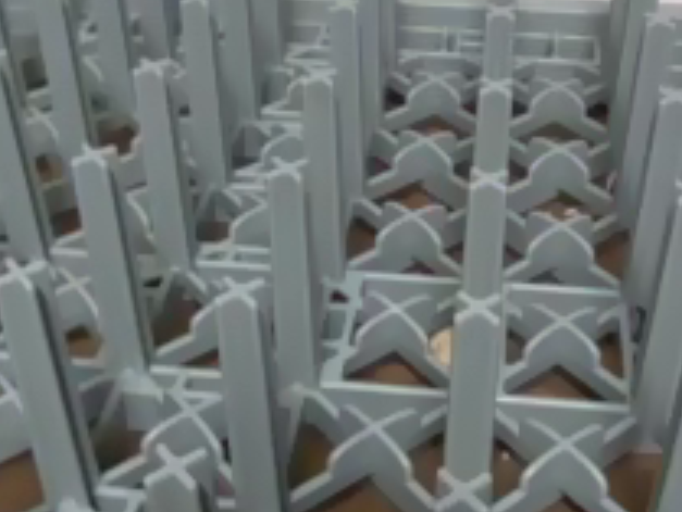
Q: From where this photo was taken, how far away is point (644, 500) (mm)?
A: Approx. 298mm.
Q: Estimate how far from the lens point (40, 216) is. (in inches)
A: Approx. 15.1in.
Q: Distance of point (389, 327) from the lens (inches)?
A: Approx. 13.8in.
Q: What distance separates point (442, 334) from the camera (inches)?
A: Approx. 13.9in.
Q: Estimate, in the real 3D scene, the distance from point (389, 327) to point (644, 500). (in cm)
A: Approx. 9.9cm.
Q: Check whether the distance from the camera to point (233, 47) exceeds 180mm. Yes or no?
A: Yes.
